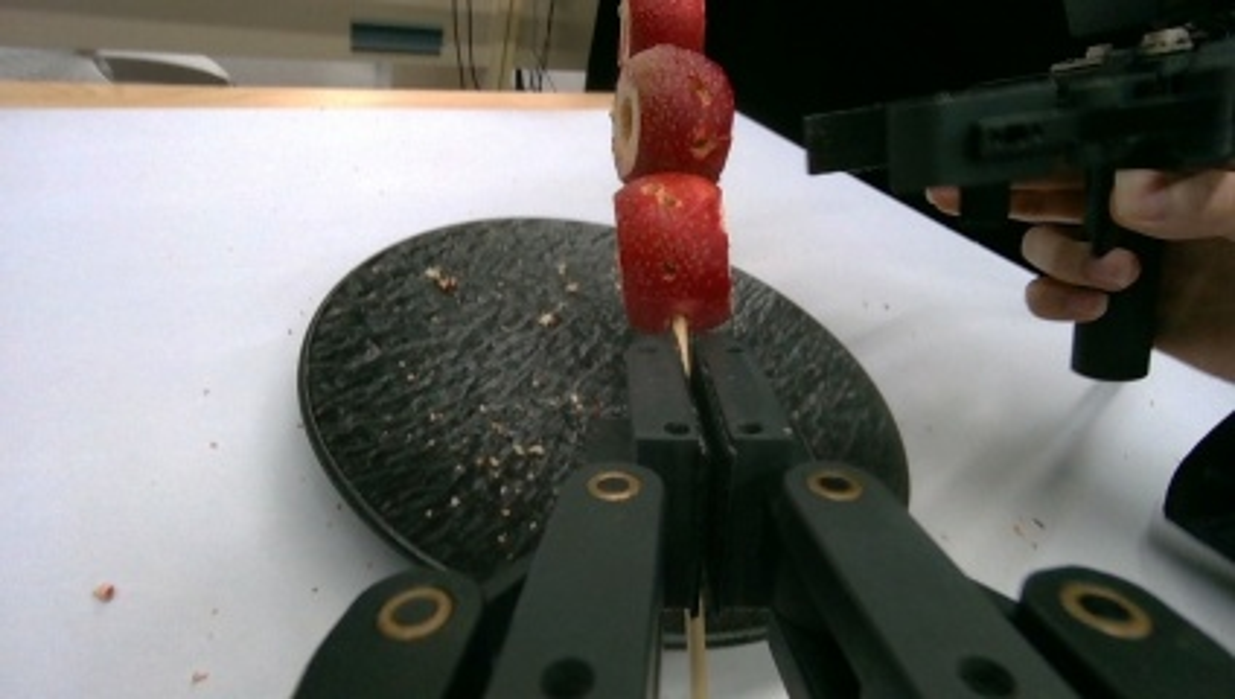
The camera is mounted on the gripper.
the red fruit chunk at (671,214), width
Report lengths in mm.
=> 19 mm
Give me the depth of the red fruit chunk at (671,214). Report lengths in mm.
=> 106 mm
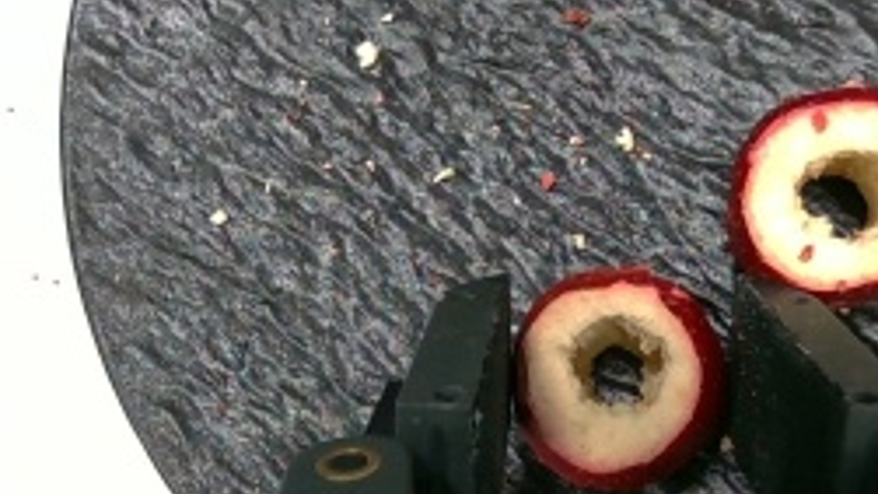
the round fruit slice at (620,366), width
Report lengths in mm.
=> 24 mm
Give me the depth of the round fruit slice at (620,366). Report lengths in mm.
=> 100 mm
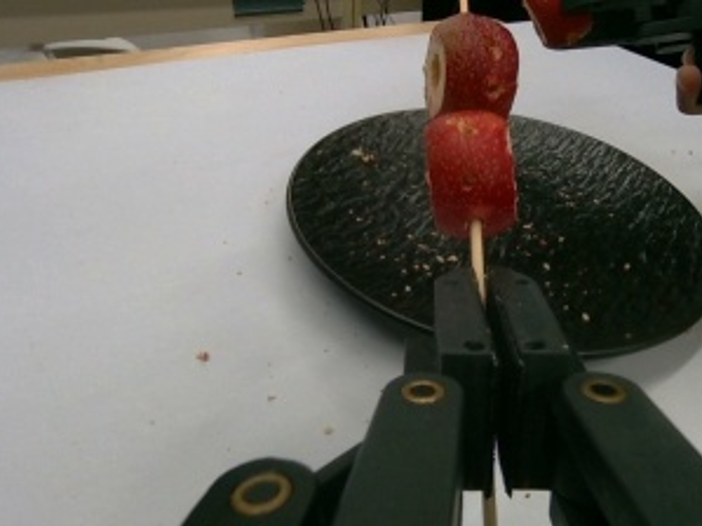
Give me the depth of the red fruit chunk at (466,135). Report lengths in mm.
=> 103 mm
